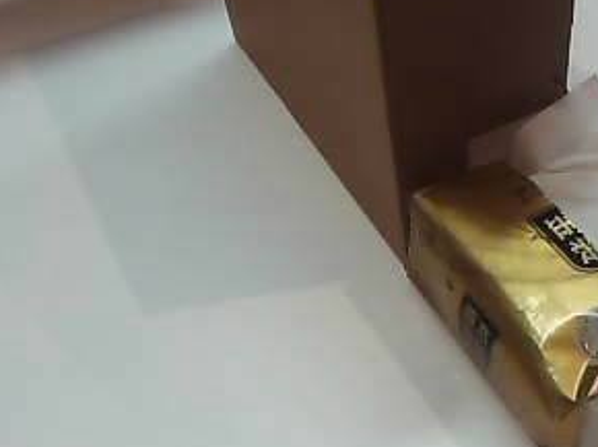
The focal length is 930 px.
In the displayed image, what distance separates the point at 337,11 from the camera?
39.8cm

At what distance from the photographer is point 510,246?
372mm

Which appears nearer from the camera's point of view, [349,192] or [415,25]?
[415,25]

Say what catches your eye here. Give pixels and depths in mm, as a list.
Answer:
- tissue pack (596, 318): 337 mm

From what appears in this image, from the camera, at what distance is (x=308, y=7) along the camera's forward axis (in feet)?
1.431

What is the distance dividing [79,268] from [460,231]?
0.674 feet

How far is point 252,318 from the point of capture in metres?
0.448

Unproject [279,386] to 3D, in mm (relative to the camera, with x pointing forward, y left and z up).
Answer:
(415, 9, -72)

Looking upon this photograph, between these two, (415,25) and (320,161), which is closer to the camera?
(415,25)

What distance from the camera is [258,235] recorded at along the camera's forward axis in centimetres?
48.8

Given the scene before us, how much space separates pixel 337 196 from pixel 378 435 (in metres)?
0.154

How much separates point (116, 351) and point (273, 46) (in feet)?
0.630

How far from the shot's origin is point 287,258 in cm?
47.4

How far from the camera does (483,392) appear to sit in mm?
396

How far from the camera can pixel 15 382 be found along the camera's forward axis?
43.9 cm

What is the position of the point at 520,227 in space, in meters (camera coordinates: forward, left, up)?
(0.376, -0.090, -0.001)

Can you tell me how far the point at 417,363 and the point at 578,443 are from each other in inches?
3.71

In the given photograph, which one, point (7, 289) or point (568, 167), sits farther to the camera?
point (7, 289)
